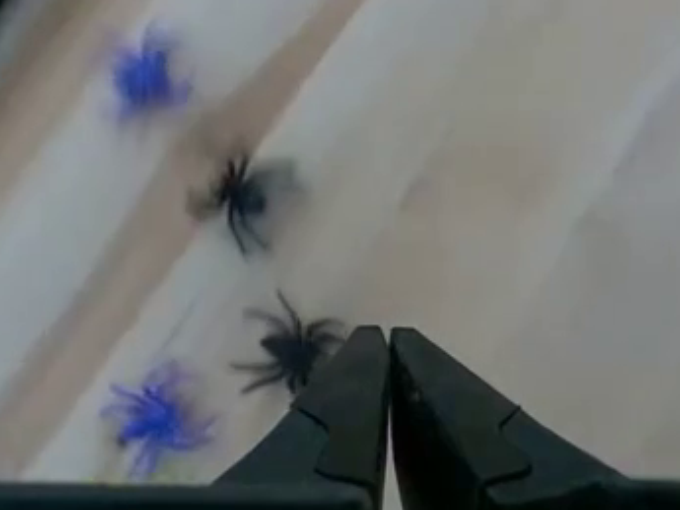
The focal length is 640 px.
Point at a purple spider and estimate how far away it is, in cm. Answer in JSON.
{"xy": [160, 424], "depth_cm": 18.0}
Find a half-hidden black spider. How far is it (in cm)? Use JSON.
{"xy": [300, 341], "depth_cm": 18.0}
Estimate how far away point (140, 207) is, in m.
0.190
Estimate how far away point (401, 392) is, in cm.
8.5
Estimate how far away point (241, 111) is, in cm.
19.1
